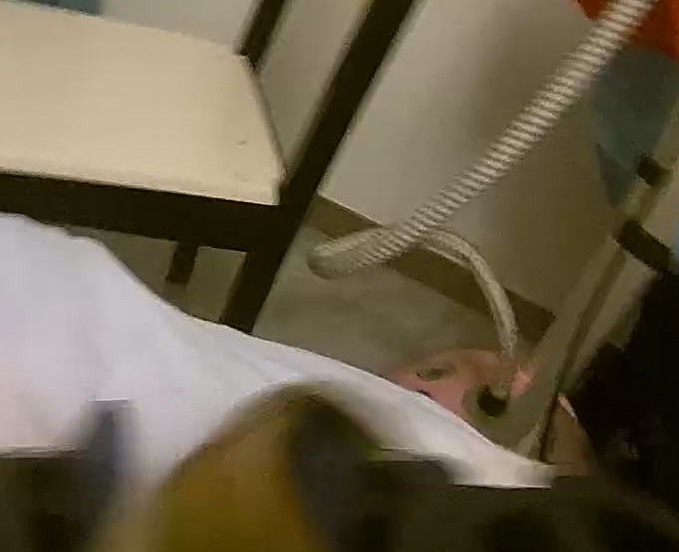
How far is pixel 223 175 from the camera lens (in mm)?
728

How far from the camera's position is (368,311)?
1248 millimetres

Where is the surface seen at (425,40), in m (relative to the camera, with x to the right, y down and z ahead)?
(0.151, -0.387, 1.181)

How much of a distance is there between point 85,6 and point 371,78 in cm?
93.3

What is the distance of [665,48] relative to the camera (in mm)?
719

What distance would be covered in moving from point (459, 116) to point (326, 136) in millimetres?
610

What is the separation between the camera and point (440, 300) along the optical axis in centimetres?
134.2

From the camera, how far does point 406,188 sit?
132.6cm

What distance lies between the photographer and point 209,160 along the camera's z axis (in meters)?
0.741

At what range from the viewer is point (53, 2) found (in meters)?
1.283

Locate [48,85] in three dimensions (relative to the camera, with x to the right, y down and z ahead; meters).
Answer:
(-0.317, -0.212, 0.750)

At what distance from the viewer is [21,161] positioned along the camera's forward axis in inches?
25.36

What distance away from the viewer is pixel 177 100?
2.667 feet

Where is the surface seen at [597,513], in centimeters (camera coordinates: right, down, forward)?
(3.3, 2.9, 8.5)
